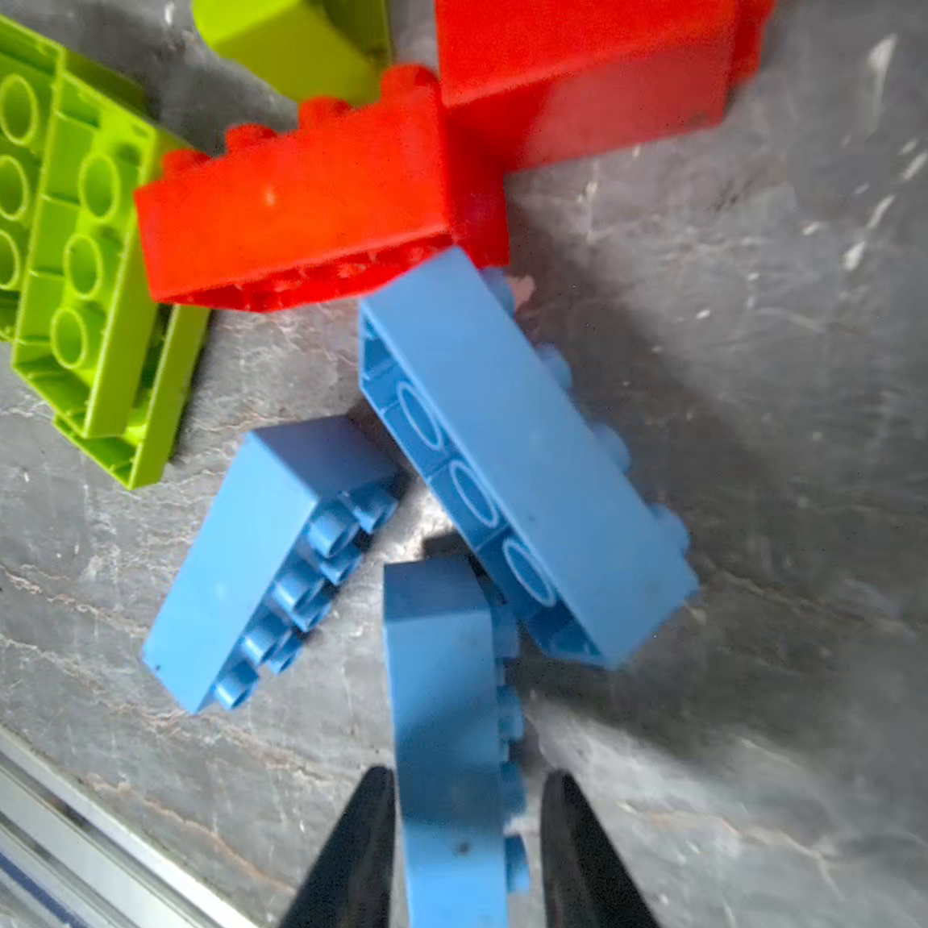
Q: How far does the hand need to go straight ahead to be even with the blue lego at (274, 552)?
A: About 1.0 in along the axis.
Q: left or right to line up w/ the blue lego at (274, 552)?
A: I'm going with left.
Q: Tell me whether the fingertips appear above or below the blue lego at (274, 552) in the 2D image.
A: In the 2D image, the fingertips are below the blue lego at (274, 552).
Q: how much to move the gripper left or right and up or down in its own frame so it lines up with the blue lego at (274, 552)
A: It's 1.6 in left and 1.2 in up in the gripper's frame.
